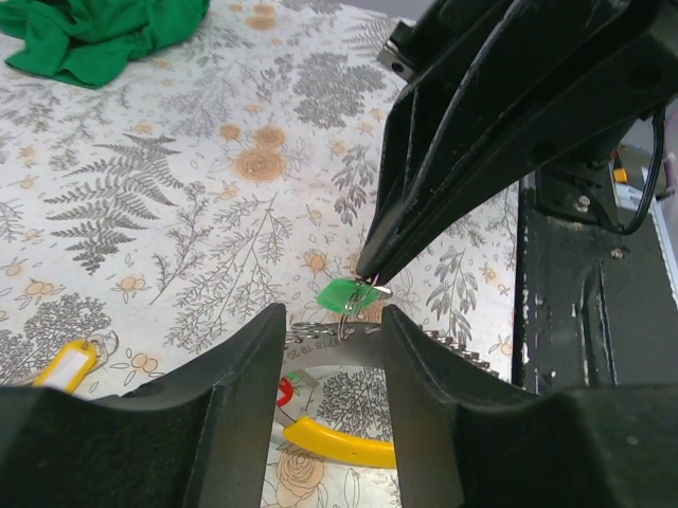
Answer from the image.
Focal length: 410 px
Would a left-to-right scan of this photo reach the green tag at [342, 286] before the yellow-tagged key at [71, 364]?
Options: no | yes
no
In a mirror-image copy of the picture, is the green tag at [342, 286] farther right than the yellow-tagged key at [71, 364]?
Options: yes | no
no
